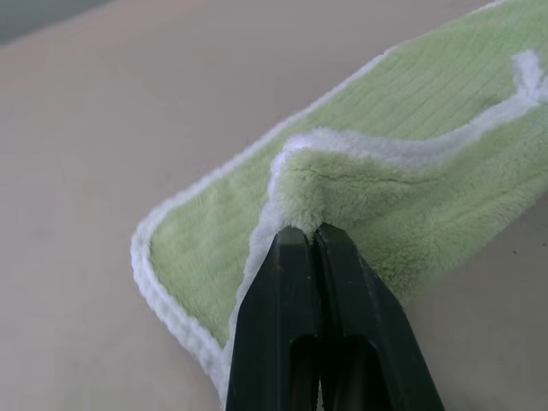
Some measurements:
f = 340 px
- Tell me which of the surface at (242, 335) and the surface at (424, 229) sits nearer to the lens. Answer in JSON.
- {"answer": "surface at (242, 335)"}
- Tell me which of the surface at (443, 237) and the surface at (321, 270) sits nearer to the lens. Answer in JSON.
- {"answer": "surface at (321, 270)"}
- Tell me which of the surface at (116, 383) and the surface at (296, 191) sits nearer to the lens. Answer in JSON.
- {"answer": "surface at (296, 191)"}
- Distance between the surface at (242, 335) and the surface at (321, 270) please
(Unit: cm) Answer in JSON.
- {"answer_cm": 2.2}
